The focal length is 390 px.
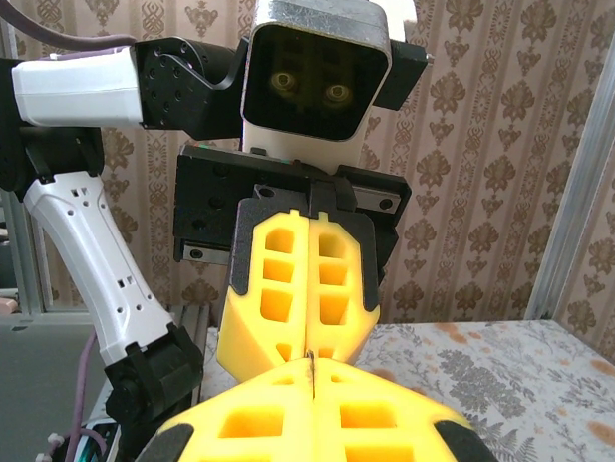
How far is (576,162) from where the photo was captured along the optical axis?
0.771m

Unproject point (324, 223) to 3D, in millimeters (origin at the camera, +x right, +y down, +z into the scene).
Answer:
(6, -3, 142)

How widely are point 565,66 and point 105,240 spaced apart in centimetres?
81.1

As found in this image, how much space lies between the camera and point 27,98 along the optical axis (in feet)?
1.103

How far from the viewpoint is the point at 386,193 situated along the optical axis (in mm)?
178

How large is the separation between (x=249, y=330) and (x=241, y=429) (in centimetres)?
4.1

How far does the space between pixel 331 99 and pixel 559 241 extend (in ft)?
2.853

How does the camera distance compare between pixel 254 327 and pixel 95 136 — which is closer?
pixel 254 327

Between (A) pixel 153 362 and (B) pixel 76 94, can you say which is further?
(A) pixel 153 362

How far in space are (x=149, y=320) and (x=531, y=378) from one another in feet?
1.952

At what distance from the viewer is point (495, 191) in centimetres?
77.2

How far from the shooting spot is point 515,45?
67.8 centimetres

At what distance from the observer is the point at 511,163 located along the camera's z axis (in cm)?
75.6

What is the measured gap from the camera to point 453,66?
67.3cm

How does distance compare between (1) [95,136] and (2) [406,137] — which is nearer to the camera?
(1) [95,136]

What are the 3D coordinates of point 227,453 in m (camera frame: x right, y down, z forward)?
(-0.012, 0.033, 0.058)

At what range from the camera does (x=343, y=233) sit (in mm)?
142
